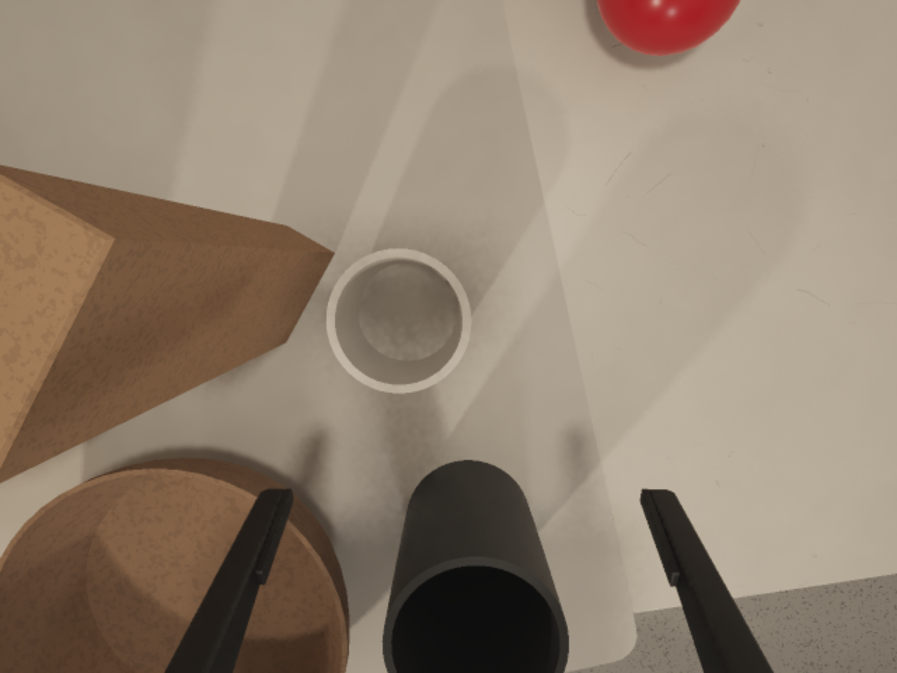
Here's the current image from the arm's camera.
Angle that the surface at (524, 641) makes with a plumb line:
0°
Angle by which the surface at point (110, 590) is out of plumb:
90°
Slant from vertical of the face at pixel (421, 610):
0°
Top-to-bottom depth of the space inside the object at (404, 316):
4.5 centimetres
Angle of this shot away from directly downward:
7°
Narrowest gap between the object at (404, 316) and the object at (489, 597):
4.6 centimetres
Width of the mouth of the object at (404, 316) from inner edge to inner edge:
4.9 centimetres
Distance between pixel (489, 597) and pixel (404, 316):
13.1 centimetres
